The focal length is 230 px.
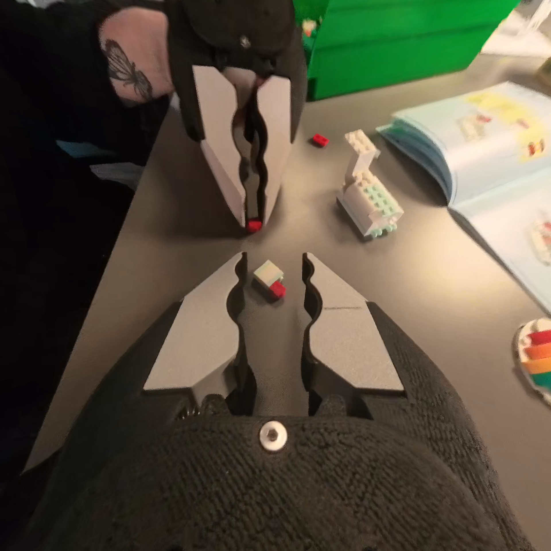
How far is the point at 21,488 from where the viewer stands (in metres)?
0.116

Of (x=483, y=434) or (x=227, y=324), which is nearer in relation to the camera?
(x=227, y=324)

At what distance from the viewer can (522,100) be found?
9.91 inches

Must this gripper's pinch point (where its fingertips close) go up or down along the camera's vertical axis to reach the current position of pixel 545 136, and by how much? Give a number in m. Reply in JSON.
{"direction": "up", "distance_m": 0.128}

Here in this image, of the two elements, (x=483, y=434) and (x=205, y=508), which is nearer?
(x=205, y=508)

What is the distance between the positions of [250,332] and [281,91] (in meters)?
0.169

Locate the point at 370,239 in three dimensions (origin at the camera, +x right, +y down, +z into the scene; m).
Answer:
(0.082, -0.031, 0.200)

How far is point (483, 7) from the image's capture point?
0.865 feet

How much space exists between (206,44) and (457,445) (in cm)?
21.6

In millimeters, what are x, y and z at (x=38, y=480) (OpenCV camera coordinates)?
(-120, 104, 117)

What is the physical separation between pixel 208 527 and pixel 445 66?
1.633 ft

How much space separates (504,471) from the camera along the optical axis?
13.5 centimetres

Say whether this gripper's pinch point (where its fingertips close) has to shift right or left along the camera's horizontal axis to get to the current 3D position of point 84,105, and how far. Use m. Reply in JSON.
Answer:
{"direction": "left", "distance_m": 0.199}

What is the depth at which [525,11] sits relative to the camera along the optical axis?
0.465 meters

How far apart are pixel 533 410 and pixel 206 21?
316 millimetres

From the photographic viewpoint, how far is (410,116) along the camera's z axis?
23.8cm

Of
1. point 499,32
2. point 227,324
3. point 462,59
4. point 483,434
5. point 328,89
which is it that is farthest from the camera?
point 499,32

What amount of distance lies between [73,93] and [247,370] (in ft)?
1.041

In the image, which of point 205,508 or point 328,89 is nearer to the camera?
point 205,508

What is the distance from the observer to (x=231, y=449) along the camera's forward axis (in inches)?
1.89

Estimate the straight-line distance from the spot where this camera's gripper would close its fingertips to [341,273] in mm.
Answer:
62

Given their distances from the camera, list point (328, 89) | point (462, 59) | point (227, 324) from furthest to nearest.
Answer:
point (462, 59) > point (328, 89) > point (227, 324)

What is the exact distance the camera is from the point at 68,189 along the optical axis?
217 mm

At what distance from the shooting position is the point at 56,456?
0.123m

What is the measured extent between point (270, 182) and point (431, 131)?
0.568 ft

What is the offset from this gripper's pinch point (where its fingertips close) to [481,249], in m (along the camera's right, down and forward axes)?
(0.183, -0.009, 0.051)

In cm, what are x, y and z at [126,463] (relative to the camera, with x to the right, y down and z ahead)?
(-3.0, 3.8, 4.6)
